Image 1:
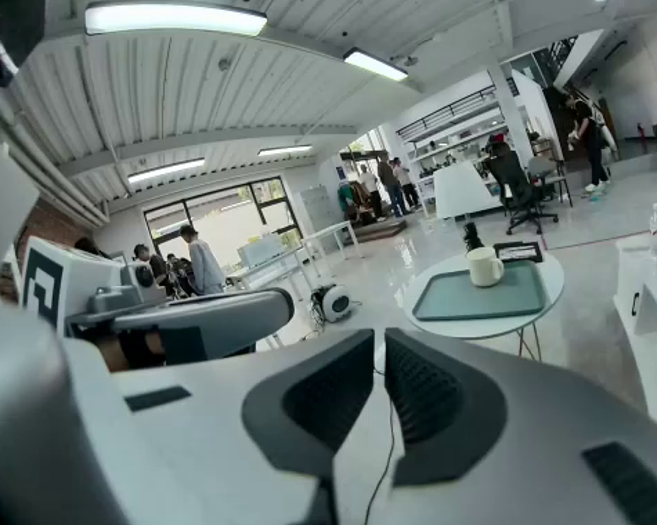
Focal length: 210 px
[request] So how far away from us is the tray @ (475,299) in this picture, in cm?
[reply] From the look of it, the tray @ (475,299) is 47 centimetres from the camera.
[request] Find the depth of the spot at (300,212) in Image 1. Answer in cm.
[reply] The distance between the camera and the spot at (300,212) in Image 1 comes out to 529 centimetres.
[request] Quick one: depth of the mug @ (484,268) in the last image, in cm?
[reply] The mug @ (484,268) in the last image is at a depth of 46 centimetres.
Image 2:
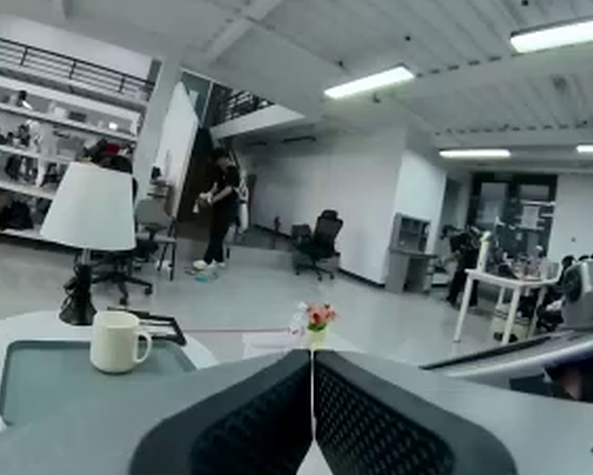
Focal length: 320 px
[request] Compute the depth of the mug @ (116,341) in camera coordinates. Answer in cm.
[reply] The depth of the mug @ (116,341) is 51 centimetres.
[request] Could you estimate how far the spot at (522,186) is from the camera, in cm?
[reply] The range from the camera to the spot at (522,186) is 510 centimetres.
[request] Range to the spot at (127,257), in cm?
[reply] From the look of it, the spot at (127,257) is 254 centimetres from the camera.
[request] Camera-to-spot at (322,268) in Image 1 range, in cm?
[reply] The spot at (322,268) in Image 1 sits 413 centimetres from the camera.
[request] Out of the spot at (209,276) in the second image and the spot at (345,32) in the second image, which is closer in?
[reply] Depth-wise, of the spot at (209,276) in the second image and the spot at (345,32) in the second image, the nearer is the spot at (345,32) in the second image.
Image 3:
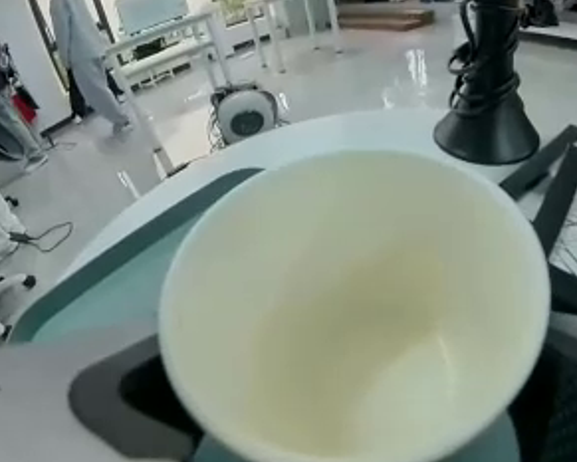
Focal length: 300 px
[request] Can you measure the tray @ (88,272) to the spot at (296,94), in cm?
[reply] The distance from the tray @ (88,272) to the spot at (296,94) is 232 centimetres.
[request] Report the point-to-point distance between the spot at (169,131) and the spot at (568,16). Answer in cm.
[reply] In the real scene, the spot at (169,131) and the spot at (568,16) are separated by 409 centimetres, point to point.
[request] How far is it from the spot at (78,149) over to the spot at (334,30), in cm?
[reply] In the real scene, the spot at (78,149) and the spot at (334,30) are separated by 295 centimetres, point to point.
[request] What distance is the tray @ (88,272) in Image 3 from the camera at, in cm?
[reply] From the lens, the tray @ (88,272) in Image 3 is about 22 centimetres away.
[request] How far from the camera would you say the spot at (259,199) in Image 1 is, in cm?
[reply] Along the camera's viewing axis, the spot at (259,199) in Image 1 is 513 centimetres out.
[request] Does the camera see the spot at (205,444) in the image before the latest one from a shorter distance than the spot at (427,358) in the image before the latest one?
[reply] Yes.
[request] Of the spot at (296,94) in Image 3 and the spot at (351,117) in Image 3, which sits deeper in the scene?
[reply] In terms of distance to the camera, between the spot at (296,94) in Image 3 and the spot at (351,117) in Image 3 the larger belongs to the spot at (296,94) in Image 3.
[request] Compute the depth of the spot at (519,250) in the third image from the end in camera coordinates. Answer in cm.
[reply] The estimated depth of the spot at (519,250) in the third image from the end from the camera is 50 centimetres.
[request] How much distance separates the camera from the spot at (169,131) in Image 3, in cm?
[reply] The spot at (169,131) in Image 3 lies at roughly 243 centimetres from the camera.
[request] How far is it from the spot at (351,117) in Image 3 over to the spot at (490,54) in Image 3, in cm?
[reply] The spot at (351,117) in Image 3 and the spot at (490,54) in Image 3 are 17 centimetres apart.
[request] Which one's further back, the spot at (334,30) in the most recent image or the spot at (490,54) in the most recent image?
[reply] Checking the spot at (334,30) in the most recent image against the spot at (490,54) in the most recent image, the farther from the camera turns out to be the spot at (334,30) in the most recent image.
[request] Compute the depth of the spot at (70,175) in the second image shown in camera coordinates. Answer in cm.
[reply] The spot at (70,175) in the second image shown sits 59 centimetres from the camera.
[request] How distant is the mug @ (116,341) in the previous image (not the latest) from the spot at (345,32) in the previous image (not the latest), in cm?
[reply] The distance separating the spot at (345,32) in the previous image (not the latest) and the mug @ (116,341) in the previous image (not the latest) is roughly 328 centimetres.
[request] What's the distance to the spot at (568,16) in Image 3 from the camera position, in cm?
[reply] Along the camera's viewing axis, the spot at (568,16) in Image 3 is 169 centimetres out.
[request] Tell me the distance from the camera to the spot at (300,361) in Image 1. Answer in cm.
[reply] Relative to the camera, the spot at (300,361) in Image 1 sits at a depth of 7 centimetres.
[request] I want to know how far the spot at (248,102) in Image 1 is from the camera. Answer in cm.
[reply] From the lens, the spot at (248,102) in Image 1 is about 244 centimetres away.
